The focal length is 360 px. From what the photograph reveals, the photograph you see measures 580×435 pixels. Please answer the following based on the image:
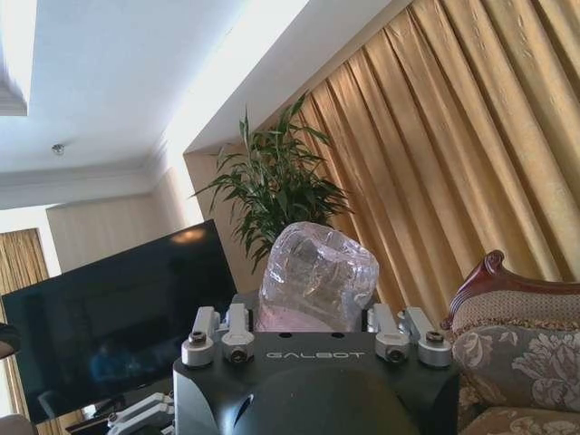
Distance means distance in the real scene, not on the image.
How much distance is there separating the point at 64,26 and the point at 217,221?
5.248ft

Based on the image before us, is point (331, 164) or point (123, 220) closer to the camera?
point (331, 164)

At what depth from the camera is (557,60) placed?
1.65 meters

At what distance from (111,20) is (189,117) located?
0.98m

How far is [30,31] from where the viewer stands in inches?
60.61

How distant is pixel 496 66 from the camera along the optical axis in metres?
1.83

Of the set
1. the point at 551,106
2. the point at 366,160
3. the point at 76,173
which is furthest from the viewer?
the point at 76,173

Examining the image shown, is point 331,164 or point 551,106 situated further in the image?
point 331,164

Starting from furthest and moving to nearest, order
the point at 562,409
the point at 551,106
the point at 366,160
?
the point at 366,160 → the point at 551,106 → the point at 562,409

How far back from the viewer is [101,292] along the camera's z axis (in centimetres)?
242.2

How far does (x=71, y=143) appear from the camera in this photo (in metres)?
2.65

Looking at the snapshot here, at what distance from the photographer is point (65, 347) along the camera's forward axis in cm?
224.7

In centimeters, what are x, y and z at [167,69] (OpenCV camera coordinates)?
(-74.6, -94.4, 221.9)

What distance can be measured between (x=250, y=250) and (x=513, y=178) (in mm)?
1918

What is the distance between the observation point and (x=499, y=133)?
1880 millimetres

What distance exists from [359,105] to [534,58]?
1040mm

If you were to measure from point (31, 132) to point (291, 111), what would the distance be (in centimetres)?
175.1

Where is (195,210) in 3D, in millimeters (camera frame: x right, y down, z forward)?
(-732, -70, 2871)

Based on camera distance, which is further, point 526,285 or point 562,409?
point 526,285

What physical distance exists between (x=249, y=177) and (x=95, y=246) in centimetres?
172.7

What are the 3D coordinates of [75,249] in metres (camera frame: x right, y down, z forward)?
(-1.771, 0.256, 2.968)

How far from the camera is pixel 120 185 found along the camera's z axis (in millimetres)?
3356

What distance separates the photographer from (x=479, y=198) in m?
2.00
